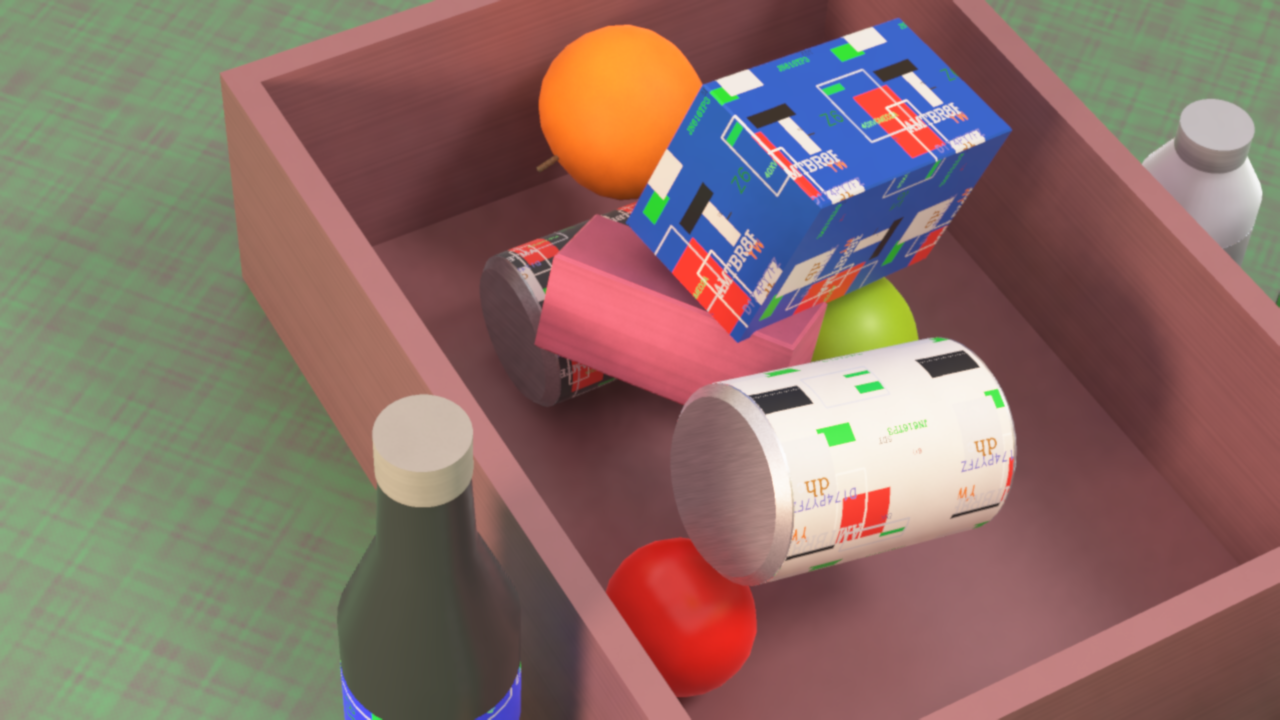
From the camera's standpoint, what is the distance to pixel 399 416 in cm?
78.2

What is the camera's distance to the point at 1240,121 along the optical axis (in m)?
1.051

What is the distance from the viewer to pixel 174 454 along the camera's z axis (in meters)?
1.063

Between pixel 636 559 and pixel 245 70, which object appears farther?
pixel 245 70

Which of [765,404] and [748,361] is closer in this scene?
[765,404]

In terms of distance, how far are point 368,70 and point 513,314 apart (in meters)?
0.117

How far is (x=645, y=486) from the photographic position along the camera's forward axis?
1058mm

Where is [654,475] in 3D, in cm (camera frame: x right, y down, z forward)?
(0.6, 4.7, 106.2)

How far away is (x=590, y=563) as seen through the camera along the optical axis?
1.032m

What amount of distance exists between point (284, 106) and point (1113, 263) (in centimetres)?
34.1

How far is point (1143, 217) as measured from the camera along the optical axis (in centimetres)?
101.5

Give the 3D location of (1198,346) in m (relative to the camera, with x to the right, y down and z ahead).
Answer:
(0.218, -0.005, 1.013)

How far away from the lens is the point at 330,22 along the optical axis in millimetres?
1239

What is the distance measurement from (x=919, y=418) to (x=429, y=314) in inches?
10.44

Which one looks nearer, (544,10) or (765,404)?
(765,404)

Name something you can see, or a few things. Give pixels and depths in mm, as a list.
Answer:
- bottle (428, 583): 809 mm
- can (841, 459): 914 mm

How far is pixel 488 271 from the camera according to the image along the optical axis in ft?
3.487

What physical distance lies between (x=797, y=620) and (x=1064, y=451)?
145 millimetres
